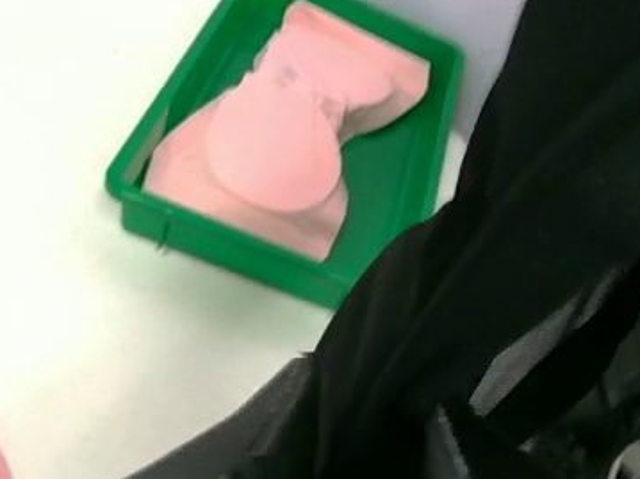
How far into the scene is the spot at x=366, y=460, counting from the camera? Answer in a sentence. The camera sees the spot at x=366, y=460 at a depth of 123 millimetres.
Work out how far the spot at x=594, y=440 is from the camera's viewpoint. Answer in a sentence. The depth at the spot at x=594, y=440 is 545 millimetres.
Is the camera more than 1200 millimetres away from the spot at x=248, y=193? No.
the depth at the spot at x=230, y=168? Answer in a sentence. In this image, the depth of the spot at x=230, y=168 is roughly 605 millimetres.
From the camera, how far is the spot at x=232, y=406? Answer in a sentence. The range from the camera to the spot at x=232, y=406 is 507 millimetres.
